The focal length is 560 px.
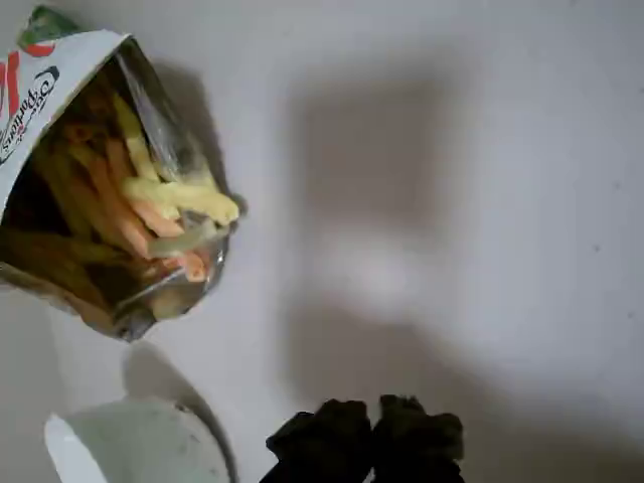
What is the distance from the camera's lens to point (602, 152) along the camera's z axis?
0.115 metres

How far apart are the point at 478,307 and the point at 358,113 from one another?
0.211ft

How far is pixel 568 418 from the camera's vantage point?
0.460ft

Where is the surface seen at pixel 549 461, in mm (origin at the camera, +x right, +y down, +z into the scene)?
(58, 69, 148)

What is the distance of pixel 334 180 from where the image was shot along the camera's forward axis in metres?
0.168

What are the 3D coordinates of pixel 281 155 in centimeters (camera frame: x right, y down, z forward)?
(-2.7, -2.7, 18.0)

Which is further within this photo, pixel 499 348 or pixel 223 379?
pixel 223 379

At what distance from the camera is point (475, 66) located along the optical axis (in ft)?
0.422

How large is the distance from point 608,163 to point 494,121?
0.031m

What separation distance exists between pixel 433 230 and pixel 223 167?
9.0 cm

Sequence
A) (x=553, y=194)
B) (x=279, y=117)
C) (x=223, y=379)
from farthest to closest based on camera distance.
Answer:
(x=223, y=379)
(x=279, y=117)
(x=553, y=194)

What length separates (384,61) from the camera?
0.144 metres

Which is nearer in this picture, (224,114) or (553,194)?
(553,194)

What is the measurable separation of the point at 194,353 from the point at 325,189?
0.437 ft

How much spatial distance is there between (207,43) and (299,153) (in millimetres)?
60

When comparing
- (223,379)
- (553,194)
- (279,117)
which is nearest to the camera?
(553,194)

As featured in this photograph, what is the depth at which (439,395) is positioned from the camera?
0.550 feet

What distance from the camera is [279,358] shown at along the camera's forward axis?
0.699ft

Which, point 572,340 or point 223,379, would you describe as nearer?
point 572,340

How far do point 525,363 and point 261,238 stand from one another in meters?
0.104

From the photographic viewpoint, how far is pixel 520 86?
0.123 m

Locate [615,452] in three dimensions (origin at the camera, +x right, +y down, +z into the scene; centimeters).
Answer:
(7.3, 6.2, 13.2)

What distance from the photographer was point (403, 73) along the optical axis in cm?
14.2
